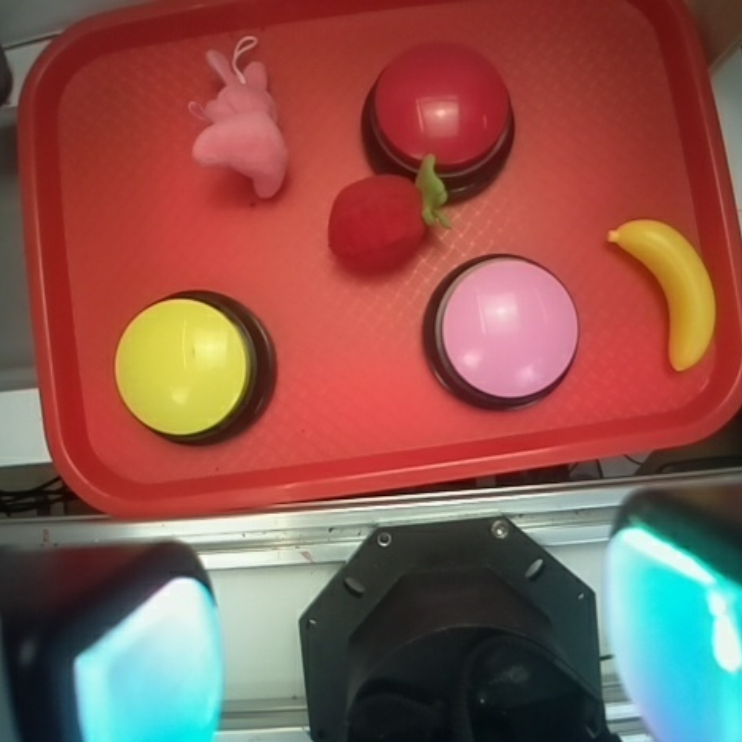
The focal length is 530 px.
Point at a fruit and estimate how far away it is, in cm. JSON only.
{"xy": [374, 222], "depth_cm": 26.9}
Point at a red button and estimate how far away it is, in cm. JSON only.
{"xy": [441, 107], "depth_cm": 26.9}
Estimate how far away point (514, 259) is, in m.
0.279
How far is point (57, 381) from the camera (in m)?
0.290
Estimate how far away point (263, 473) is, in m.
0.298
